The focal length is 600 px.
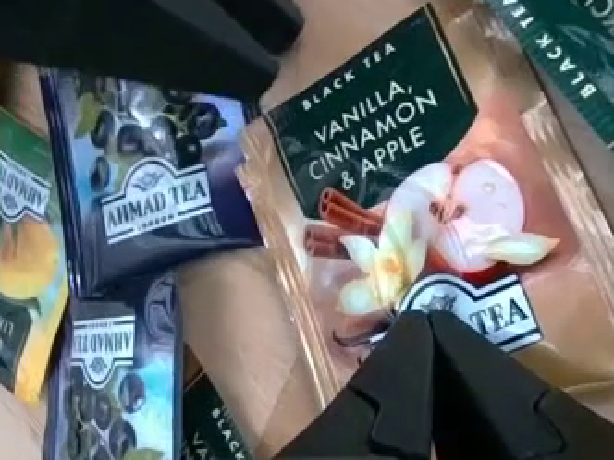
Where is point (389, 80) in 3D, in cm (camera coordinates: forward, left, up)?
(12.1, -1.7, 3.0)

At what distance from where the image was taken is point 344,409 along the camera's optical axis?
6.8 cm

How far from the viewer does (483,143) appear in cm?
11.1

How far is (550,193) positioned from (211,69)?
0.071 m

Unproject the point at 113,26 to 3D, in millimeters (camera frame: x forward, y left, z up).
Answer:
(113, 34, 37)

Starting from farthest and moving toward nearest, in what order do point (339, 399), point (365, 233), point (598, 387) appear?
point (365, 233) > point (598, 387) > point (339, 399)

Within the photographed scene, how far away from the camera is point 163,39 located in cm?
11.7

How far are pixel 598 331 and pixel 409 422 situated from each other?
53 millimetres

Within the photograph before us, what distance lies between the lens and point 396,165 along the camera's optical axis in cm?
11.9

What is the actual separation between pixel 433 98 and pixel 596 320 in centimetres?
5.2

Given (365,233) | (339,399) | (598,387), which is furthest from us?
(365,233)

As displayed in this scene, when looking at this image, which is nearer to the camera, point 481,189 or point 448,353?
point 448,353

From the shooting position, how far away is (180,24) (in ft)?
0.382

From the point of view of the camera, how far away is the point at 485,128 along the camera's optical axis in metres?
0.111

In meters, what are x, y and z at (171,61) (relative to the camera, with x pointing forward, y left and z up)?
(0.121, 0.026, 0.033)

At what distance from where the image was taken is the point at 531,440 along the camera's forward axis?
0.059m

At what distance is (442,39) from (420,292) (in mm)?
50

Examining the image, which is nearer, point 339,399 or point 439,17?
point 339,399

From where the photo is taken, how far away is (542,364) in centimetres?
10.4

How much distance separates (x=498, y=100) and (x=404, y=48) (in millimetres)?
22

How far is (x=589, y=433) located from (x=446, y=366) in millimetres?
25

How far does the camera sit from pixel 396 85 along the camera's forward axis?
0.120 m
